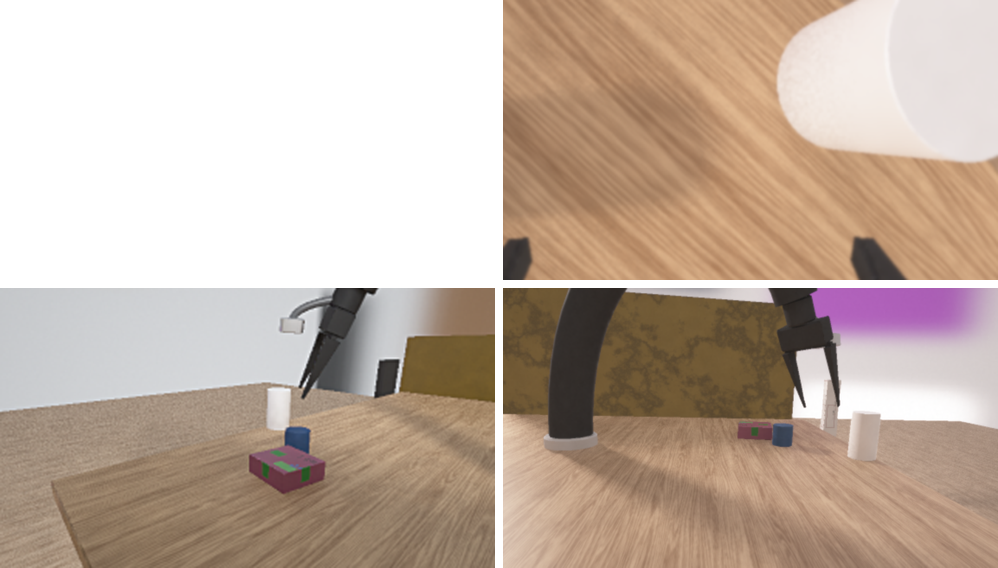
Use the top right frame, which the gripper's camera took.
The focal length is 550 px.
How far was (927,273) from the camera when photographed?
22.9cm

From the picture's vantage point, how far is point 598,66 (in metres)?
0.193

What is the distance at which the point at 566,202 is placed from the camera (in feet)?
0.630

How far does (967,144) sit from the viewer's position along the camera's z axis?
5.17 inches

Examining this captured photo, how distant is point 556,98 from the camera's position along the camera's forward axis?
0.190 metres
